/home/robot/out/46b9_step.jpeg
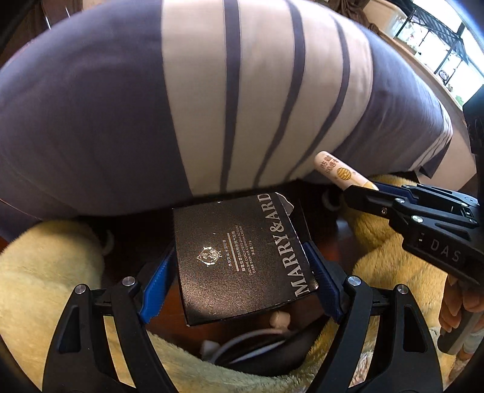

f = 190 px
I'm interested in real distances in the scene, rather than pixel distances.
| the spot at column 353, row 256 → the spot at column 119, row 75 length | 71.1 cm |
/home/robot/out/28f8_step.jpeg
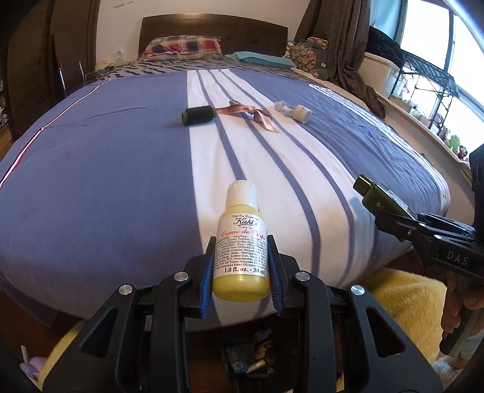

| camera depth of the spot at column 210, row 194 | 16.9 cm |
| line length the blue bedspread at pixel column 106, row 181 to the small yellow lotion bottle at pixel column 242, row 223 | 16.1 cm |
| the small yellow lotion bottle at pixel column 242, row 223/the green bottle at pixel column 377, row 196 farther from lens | the green bottle |
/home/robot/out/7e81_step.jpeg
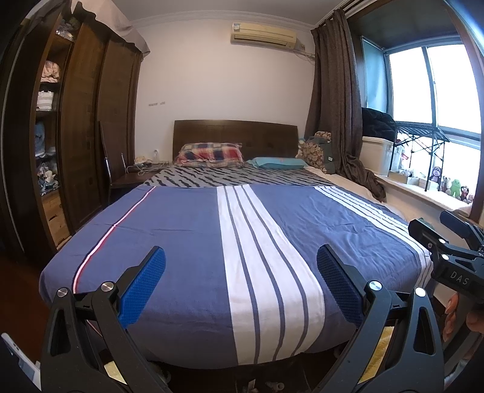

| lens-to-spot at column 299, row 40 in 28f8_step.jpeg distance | 139.2 cm |
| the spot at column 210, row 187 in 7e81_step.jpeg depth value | 110.1 cm |
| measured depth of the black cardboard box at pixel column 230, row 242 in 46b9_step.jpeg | 9.7 cm |
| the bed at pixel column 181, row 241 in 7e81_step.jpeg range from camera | 52.3 cm |
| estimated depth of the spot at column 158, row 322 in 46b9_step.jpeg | 36.5 cm |
